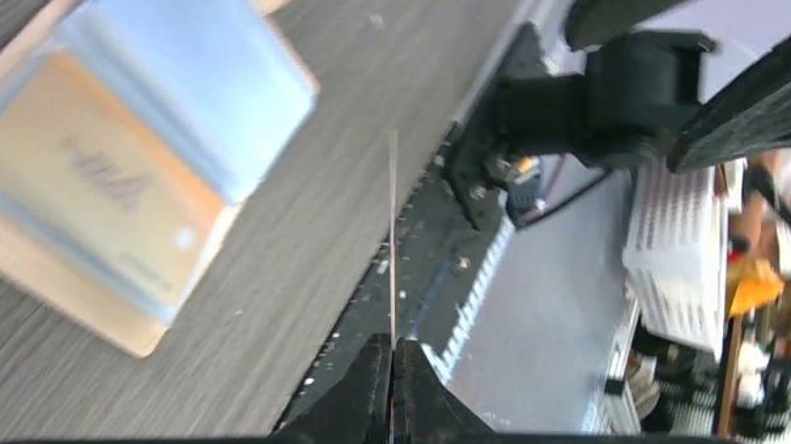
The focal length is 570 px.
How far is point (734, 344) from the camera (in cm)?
285.4
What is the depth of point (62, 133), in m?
0.194
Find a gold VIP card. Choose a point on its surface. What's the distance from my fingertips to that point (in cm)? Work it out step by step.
Where the fingertips would meet: pixel (386, 345), depth ≈ 14.9 cm
Gold VIP card: pixel (69, 156), depth ≈ 19.7 cm
Forward = object depth - fingertip depth = 19.7 - 14.9 = 4.8 cm
Right of the fingertips ≈ -11.3 cm
Down from the fingertips ≈ -6.1 cm
Distance = sqrt(forward^2 + right^2 + down^2) = sqrt(4.8^2 + (-11.3)^2 + (-6.1)^2) = 13.7 cm
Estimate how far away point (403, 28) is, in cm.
36.1
